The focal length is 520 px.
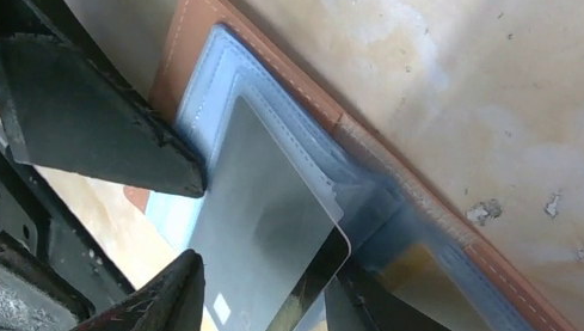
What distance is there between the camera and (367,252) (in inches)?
5.47

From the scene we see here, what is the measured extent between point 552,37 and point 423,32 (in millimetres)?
26

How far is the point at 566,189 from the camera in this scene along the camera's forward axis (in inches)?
4.15

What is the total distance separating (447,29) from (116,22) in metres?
0.119

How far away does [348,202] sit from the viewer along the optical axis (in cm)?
12.9

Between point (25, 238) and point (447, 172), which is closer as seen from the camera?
point (447, 172)

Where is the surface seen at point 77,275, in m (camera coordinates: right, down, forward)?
(-0.122, 0.062, 0.286)

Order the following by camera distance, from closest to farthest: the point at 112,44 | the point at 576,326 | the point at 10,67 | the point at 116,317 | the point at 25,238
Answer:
the point at 116,317 → the point at 576,326 → the point at 10,67 → the point at 112,44 → the point at 25,238

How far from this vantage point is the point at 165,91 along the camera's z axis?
0.170 meters

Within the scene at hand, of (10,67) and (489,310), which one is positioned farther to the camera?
(10,67)

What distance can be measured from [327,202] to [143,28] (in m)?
0.089

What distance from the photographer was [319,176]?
13.1 cm

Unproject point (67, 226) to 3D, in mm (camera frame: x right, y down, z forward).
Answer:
(-119, 32, 269)

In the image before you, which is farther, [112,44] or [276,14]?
[112,44]

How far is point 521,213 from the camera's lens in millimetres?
113

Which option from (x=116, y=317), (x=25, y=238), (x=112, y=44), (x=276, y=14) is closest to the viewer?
(x=116, y=317)

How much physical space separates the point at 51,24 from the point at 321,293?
11.2cm

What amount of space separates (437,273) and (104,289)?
0.202 metres

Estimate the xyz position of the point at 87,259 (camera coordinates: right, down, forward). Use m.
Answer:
(-0.108, 0.050, 0.268)

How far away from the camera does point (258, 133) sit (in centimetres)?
14.3

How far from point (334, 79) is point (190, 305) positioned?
0.065 meters

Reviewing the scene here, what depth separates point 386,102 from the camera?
0.124m

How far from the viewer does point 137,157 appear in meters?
0.167
